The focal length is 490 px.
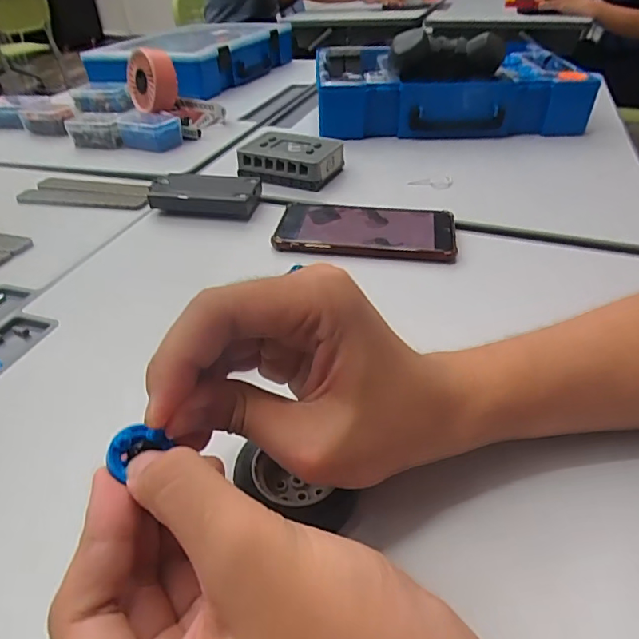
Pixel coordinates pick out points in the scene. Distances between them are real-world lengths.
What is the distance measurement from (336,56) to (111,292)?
22.59 inches

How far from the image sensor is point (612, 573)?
224 millimetres

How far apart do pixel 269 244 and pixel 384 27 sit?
151.0 centimetres

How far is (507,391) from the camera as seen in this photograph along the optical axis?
0.230m

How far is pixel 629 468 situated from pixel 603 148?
0.531 m

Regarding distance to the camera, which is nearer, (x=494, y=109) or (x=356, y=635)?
(x=356, y=635)

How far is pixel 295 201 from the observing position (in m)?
0.516

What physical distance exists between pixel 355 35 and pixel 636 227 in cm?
126.3

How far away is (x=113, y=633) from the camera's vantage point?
0.149 meters

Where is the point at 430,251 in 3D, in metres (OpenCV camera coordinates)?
(0.093, -0.057, 0.414)

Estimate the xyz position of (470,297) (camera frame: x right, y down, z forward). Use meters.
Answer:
(0.144, -0.021, 0.469)

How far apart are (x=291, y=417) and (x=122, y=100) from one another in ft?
2.585

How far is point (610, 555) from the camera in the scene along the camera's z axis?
0.753ft

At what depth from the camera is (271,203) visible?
50.7 cm

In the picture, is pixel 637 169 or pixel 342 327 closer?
pixel 342 327

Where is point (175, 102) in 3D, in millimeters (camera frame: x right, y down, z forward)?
(-203, -305, 695)

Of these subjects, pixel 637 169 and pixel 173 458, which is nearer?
pixel 173 458

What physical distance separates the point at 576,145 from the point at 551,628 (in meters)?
0.615

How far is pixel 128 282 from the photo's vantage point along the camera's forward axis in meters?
0.396

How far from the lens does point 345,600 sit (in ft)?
0.435

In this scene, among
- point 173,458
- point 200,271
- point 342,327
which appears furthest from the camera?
point 200,271

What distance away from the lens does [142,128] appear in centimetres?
63.3

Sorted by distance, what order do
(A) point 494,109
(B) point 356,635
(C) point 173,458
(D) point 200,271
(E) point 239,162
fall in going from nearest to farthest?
(B) point 356,635 < (C) point 173,458 < (D) point 200,271 < (E) point 239,162 < (A) point 494,109
